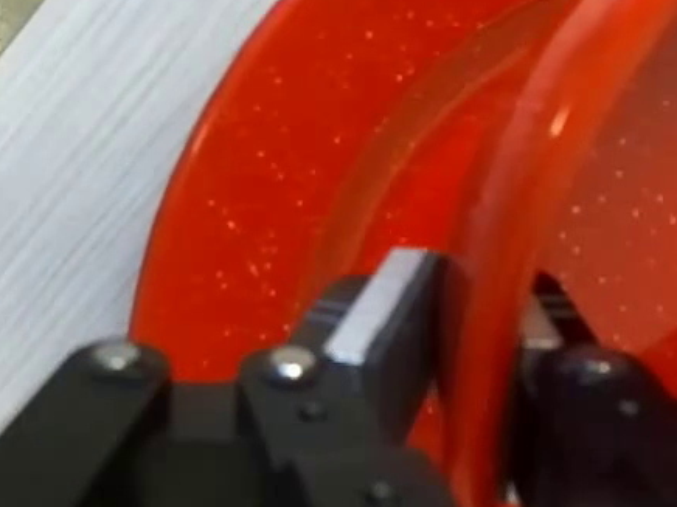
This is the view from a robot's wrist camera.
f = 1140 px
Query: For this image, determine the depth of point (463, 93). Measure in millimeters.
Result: Depth: 244mm.
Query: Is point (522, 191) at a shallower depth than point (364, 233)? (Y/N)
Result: Y.
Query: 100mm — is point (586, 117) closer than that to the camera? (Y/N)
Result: N.
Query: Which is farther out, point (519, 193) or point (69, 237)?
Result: Point (69, 237) is the farther one.
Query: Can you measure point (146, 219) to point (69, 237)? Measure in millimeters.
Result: Around 18mm, point to point.
